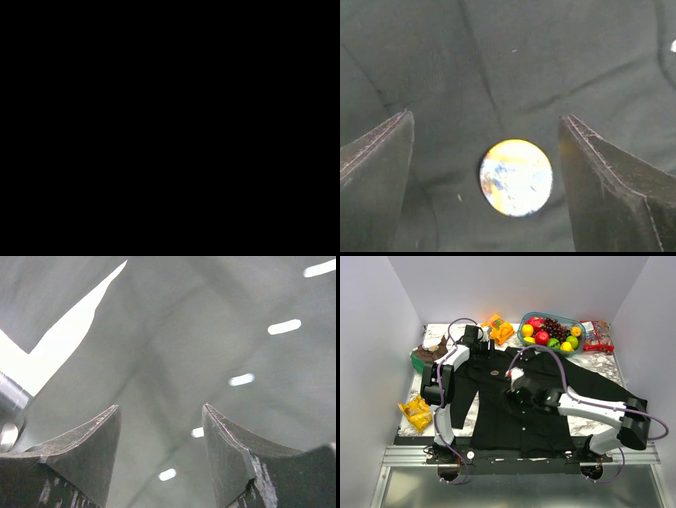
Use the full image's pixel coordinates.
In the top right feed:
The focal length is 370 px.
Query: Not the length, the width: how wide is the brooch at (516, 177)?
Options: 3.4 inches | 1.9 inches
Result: 1.9 inches
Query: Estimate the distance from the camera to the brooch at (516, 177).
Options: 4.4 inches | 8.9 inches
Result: 8.9 inches
